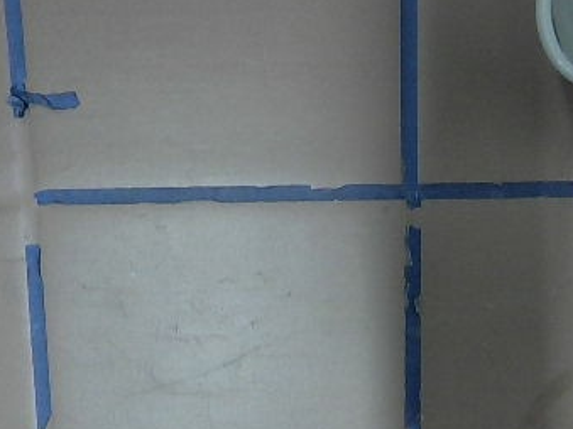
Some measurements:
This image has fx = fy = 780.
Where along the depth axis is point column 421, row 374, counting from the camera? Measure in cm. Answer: approx. 49.8 cm
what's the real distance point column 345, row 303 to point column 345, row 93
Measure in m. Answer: approx. 0.131 m
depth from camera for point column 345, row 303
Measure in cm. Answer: approx. 49.5 cm
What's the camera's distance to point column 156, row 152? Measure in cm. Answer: approx. 48.8 cm
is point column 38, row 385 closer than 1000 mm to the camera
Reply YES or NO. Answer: YES
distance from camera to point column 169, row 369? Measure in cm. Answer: approx. 51.0 cm
